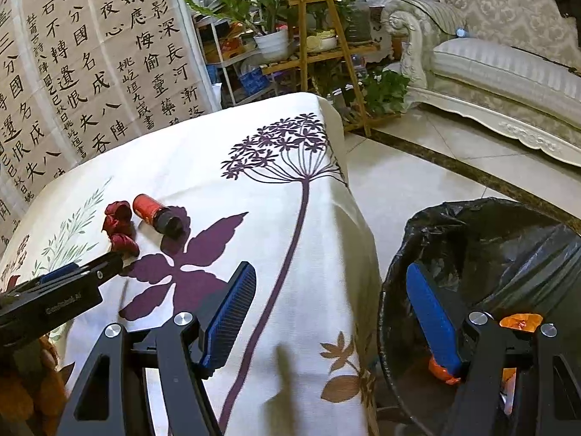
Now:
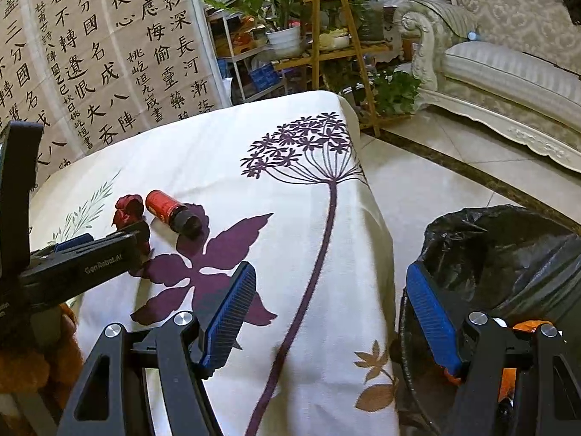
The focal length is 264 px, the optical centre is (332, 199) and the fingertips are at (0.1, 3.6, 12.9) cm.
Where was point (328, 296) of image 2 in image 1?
[296, 290]
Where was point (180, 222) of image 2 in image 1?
[163, 223]
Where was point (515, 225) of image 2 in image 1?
[500, 218]
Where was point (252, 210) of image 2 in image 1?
[229, 210]
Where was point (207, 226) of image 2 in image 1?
[188, 226]
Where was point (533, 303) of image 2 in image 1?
[521, 297]
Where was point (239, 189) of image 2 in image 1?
[218, 190]
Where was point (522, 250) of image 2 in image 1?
[508, 243]
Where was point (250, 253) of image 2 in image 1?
[226, 250]
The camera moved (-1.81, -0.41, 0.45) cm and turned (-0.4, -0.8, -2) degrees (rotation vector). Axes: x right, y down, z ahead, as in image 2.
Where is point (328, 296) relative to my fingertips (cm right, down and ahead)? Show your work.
Match in image 1: (296, 290)
Lens distortion: small
Without the rotation = (296, 290) rotated by (0.4, 0.8, 2) degrees = (297, 287)
Shift in x = 297 − 328 = -31 px
Pixels from centre = 297 − 332 = -35 px
Depth = (focal length × move right − pixels from centre × move ahead) ÷ shift = (264 × (-1.81) − (-35) × 0.45) ÷ (-31) = (-477.84 − (-15.75)) ÷ (-31) = -462.09 ÷ (-31) = 14.9 cm
Right of the camera ≈ -0.2 cm
Down from the camera ≈ 5.8 cm
Offset = (right, down, depth) − fingertips = (-0.2, 5.8, 14.9) − (0.1, 3.6, 12.9) = (-0.3, 2.2, 2.0) cm
Would closing now pinch that exact spot? no
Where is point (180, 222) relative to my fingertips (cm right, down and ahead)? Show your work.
Match in image 1: (163, 223)
Lens distortion: too large to triangulate
Depth by eye ≈ 17.5 cm
Right of the camera ≈ -11.4 cm
Down from the camera ≈ 1.7 cm
Offset = (right, down, depth) − fingertips = (-11.4, 1.7, 17.5) − (0.1, 3.6, 12.9) = (-11.5, -1.9, 4.6) cm
Would closing now pinch that exact spot? no
